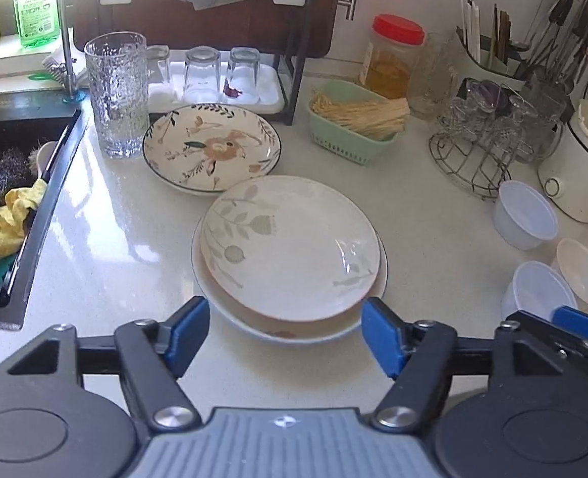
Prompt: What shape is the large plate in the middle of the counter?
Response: The large plate is round.

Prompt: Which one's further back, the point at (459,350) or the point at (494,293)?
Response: point at (494,293)

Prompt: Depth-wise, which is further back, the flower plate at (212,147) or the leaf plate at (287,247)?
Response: flower plate

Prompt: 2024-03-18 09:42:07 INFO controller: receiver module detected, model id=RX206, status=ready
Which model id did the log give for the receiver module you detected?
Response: The model id is RX206.

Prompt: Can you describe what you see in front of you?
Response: I see a pale kitchen counter with patterned plates, upside-down glasses, small bowls, a basket of wooden sticks and a lidded jar, with part of a sink on the left.

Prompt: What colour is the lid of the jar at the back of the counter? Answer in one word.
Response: Red

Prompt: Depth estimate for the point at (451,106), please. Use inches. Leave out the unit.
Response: 21.3

